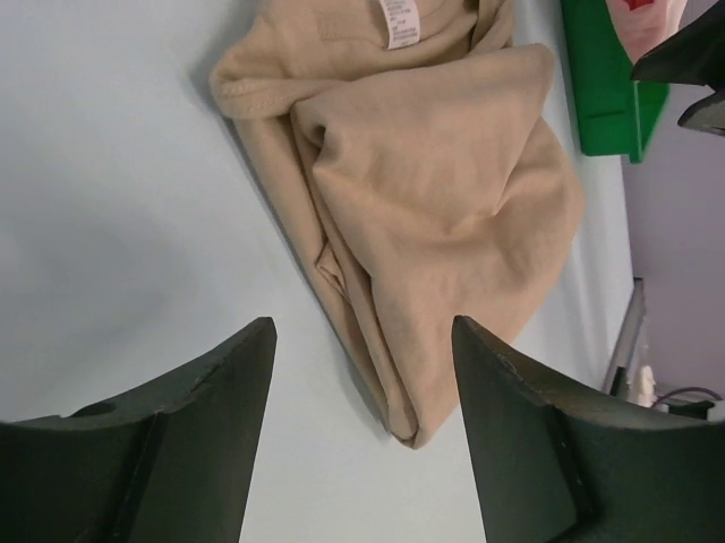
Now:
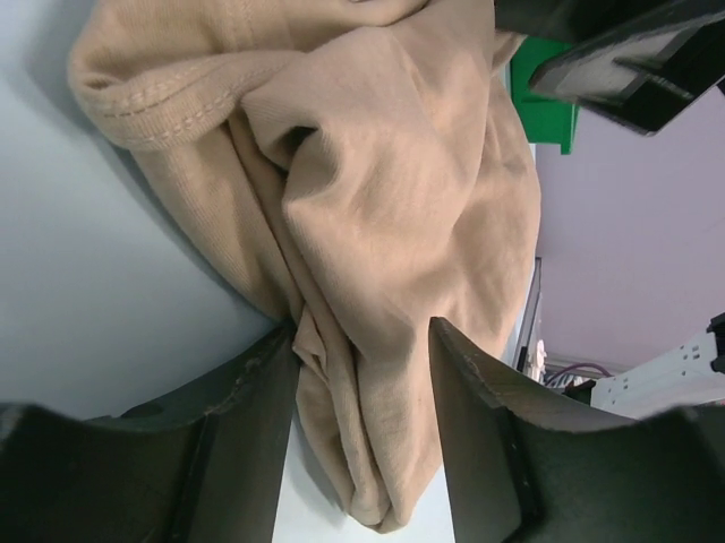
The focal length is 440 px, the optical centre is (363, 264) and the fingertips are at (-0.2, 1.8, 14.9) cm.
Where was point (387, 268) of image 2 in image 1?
[398, 226]
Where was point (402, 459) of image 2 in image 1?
[415, 367]
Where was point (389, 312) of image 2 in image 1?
[398, 255]
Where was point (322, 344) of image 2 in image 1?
[339, 268]
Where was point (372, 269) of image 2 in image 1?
[383, 224]
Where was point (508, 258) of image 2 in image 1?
[536, 240]
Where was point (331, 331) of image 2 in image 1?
[351, 258]
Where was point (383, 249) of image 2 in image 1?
[394, 213]
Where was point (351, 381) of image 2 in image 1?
[367, 298]
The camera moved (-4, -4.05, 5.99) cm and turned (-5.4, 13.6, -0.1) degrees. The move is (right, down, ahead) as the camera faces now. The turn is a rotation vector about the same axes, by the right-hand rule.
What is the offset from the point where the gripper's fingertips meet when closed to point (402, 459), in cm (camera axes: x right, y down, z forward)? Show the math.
Match in image 1: (415, 367)
Lens distortion: small
Corrected for the turn = (415, 367) rotated by (5.4, -13.6, 0.1) degrees = (310, 324)
Parallax in y = 324 - 459 = -135 px
Pixels from centre = 324 - 264 = 60 px
Depth = (focal length × move down - pixels from centre × move ahead) / parallax = (440 × (-4.05) - 60 × 5.99) / (-135) = (-1782 - 359.4) / (-135) = -2141.4 / (-135) = 15.9 cm
Right of the camera ≈ 1.5 cm
Down from the camera ≈ 7.2 cm
From the fingertips = (right, down, depth) - fingertips = (1.5, 7.2, 15.9) - (-0.2, 1.8, 14.9) = (1.7, 5.4, 1.0) cm
Between the fingers? no
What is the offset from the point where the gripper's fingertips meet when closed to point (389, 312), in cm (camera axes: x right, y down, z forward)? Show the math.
Match in image 1: (398, 255)
Lens distortion: small
Corrected for the turn = (398, 255) rotated by (5.4, -13.6, 0.1) degrees = (293, 213)
Parallax in y = 213 - 312 = -99 px
Pixels from centre = 213 - 264 = -51 px
Depth = (focal length × move down - pixels from centre × move ahead) / parallax = (440 × (-4.05) - (-51) × 5.99) / (-99) = (-1782 - (-305.49)) / (-99) = -1476.51 / (-99) = 14.9 cm
Right of the camera = (x - centre x) × depth / focal length = (389 - 363) × 14.9 / 440 = 0.9 cm
Down from the camera = (y - centre y) × depth / focal length = (312 - 264) × 14.9 / 440 = 1.6 cm
From the fingertips = (right, down, depth) - fingertips = (0.9, 1.6, 14.9) - (-0.2, 1.8, 14.9) = (1.1, -0.2, 0.0) cm
Between the fingers? yes
